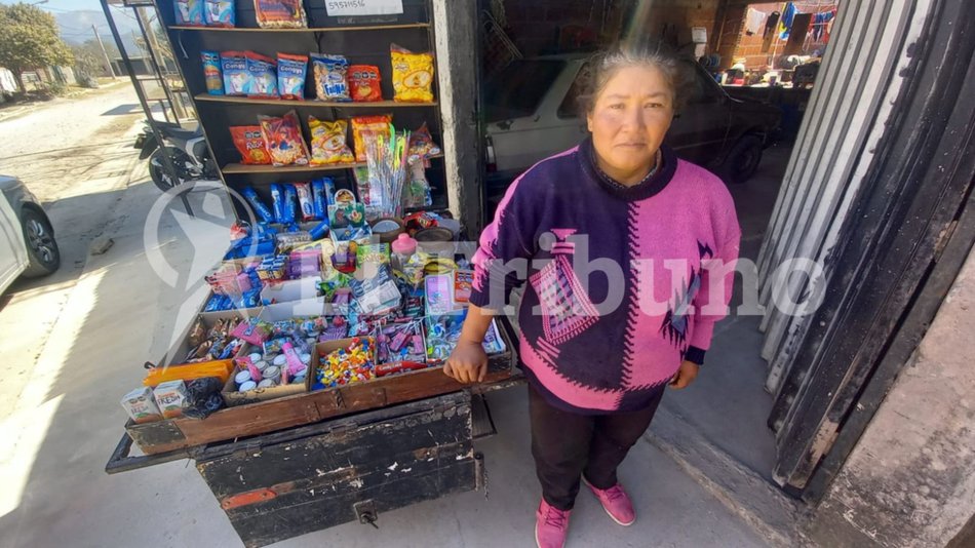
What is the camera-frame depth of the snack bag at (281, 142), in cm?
253.5
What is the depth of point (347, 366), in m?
1.519
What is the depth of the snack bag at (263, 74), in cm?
237.3
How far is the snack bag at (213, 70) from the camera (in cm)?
234.6
